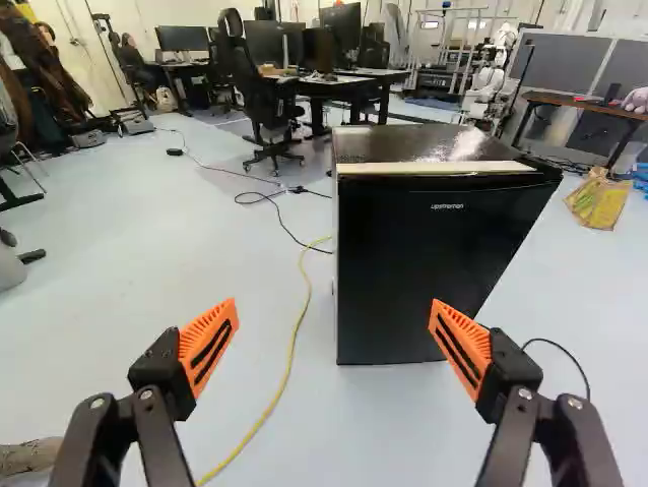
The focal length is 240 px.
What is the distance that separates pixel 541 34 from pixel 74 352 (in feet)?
14.742

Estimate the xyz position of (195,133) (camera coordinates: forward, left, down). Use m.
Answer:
(3.744, 1.907, -1.625)

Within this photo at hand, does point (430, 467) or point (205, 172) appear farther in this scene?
point (205, 172)

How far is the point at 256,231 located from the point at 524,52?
3.351 m

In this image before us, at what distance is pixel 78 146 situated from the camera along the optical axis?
3463mm

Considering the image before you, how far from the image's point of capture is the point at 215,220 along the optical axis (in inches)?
72.14

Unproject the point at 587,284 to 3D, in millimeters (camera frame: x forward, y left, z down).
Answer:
(1235, -1450, 223)

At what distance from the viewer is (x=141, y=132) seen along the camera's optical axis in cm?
394.0

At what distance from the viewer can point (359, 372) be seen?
916 mm

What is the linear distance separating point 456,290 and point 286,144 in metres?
2.744

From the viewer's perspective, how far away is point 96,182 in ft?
8.140

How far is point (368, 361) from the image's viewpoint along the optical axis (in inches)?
36.14

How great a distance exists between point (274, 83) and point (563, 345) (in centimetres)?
229.7

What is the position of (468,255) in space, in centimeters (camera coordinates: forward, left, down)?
(58.8, -36.1, 3.1)

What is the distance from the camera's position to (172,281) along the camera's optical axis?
1.347 metres

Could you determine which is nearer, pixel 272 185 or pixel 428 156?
pixel 428 156

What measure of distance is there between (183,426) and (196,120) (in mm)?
4921

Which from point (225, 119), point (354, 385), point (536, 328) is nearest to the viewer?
point (354, 385)

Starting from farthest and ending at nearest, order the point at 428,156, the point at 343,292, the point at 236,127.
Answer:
the point at 236,127
the point at 343,292
the point at 428,156

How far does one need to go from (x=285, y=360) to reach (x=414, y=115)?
200.20 inches

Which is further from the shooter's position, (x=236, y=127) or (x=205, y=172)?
(x=236, y=127)

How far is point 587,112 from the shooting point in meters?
2.324

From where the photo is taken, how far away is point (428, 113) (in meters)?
4.783
